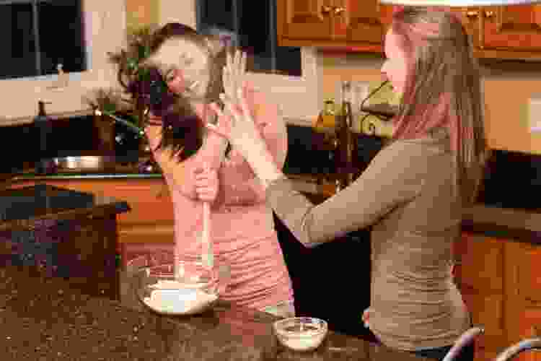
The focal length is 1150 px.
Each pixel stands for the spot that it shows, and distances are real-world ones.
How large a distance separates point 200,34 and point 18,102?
284 centimetres

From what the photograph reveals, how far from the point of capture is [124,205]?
3.18 m

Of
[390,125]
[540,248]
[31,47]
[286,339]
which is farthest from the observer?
[31,47]

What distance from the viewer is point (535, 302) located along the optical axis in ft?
12.8

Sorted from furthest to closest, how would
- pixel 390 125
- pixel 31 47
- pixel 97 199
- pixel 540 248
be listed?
pixel 31 47
pixel 390 125
pixel 540 248
pixel 97 199

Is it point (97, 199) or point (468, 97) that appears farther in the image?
point (97, 199)

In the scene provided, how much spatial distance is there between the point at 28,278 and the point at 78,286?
12.0 inches

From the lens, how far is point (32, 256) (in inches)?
119

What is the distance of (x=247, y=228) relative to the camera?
3.09 m

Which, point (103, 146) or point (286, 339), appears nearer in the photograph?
point (286, 339)

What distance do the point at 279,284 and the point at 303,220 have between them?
2.18 feet

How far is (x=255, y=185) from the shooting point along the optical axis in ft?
10.2

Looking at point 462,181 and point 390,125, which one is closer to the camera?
point 462,181

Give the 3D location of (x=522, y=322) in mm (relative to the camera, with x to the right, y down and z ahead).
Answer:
(868, 488, 3965)

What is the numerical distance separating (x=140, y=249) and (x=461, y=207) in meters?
2.69

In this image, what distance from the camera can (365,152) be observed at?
4938mm

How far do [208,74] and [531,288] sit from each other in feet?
4.94

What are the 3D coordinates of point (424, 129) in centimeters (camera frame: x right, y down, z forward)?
(33, -11, 245)

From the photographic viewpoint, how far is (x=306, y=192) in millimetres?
4555

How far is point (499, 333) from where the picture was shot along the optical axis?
405 cm

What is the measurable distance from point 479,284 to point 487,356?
0.27 m

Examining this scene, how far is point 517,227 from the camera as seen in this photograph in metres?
3.95

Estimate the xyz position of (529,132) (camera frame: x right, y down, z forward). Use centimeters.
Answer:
(100, -19, 445)
